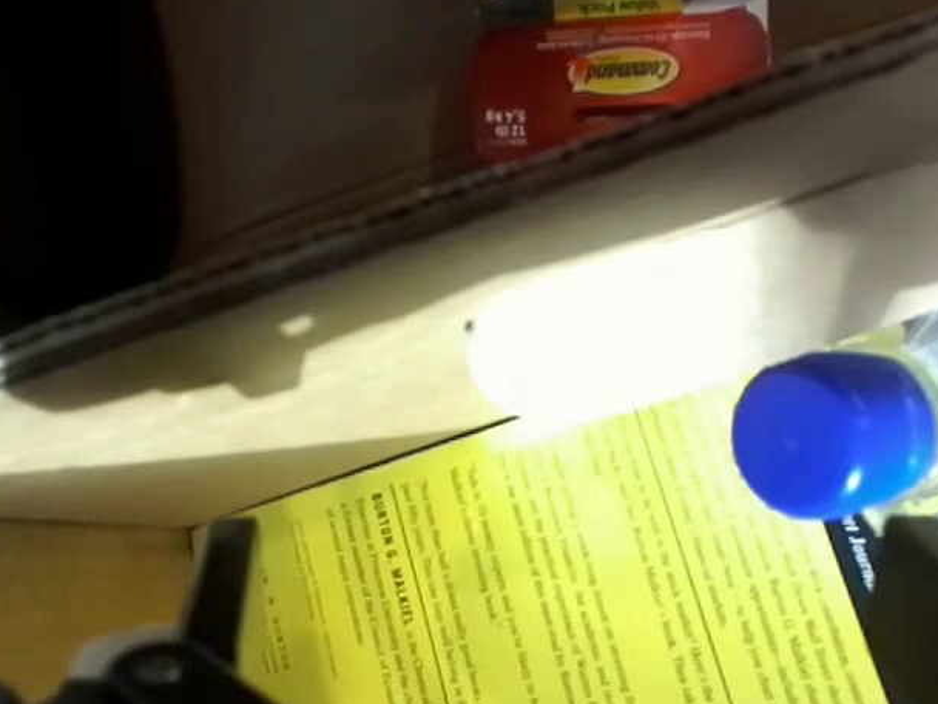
**Hey, can you tell me if the blue cap at pixel (838, 414) is wider than 5 centimetres? Return JSON.**
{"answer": false}

**Centring the blue cap at pixel (838, 414) horizontally in the frame: does it need to travel right or left? Return JSON.**
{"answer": "left"}

